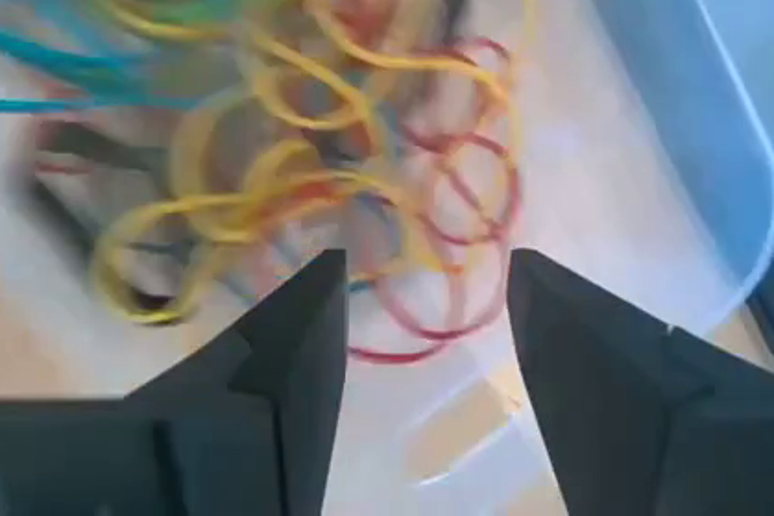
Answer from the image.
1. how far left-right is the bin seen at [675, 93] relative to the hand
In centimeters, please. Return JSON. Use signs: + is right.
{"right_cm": 10}
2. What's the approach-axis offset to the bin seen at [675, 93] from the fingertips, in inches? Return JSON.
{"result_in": 4}
